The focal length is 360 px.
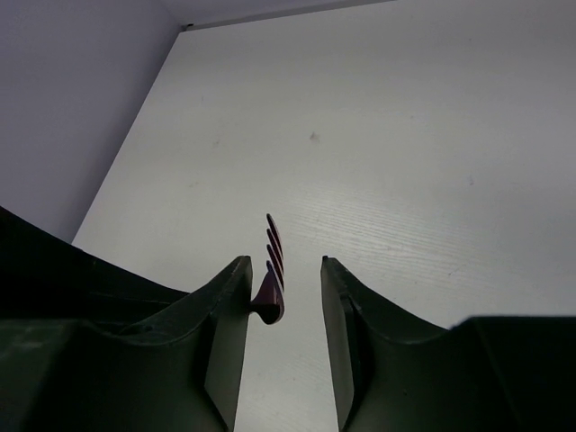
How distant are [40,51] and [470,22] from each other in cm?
74.5

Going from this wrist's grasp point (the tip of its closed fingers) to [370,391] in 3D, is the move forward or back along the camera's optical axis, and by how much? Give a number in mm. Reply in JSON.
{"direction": "back", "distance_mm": 87}

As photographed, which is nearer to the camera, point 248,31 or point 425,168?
point 425,168

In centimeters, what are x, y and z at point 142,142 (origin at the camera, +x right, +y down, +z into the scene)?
(-30.0, -15.2, 74.5)

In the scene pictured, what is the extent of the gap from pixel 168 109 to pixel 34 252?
68.0 cm

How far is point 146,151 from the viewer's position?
727 mm

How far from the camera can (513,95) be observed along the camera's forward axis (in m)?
0.409

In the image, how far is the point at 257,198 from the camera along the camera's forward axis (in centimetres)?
53.6

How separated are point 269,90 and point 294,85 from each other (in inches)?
1.98

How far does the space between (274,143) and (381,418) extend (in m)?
0.521

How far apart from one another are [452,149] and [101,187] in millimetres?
683

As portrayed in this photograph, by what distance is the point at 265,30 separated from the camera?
0.692 m

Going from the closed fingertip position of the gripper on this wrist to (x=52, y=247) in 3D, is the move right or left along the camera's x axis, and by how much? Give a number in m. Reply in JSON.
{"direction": "left", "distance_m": 0.089}

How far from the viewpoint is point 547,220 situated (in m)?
0.347

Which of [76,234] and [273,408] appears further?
[76,234]

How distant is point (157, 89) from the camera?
801mm

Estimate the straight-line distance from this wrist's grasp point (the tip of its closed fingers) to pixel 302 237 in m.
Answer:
0.324

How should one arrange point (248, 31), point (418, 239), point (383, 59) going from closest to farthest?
1. point (418, 239)
2. point (383, 59)
3. point (248, 31)

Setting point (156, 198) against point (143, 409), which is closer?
point (143, 409)

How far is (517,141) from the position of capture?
1.273 ft

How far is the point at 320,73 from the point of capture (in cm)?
57.3

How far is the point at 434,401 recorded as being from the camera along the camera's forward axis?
0.043 meters

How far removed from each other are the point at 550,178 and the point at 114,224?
68.6 centimetres

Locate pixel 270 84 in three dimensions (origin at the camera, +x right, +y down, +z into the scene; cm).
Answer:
(-2.5, -22.9, 62.1)

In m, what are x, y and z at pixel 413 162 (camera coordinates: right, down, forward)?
(0.159, -0.065, 0.438)

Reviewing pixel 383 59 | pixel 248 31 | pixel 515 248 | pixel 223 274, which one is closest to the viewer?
pixel 223 274

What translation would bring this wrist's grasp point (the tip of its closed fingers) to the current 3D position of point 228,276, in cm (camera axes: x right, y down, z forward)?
(-1.9, 0.0, -3.3)
